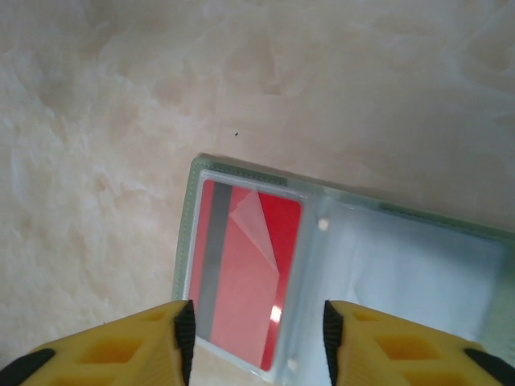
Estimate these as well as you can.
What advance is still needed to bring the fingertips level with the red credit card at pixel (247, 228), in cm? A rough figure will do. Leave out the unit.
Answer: 6
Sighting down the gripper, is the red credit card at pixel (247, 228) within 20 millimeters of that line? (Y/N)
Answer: Y
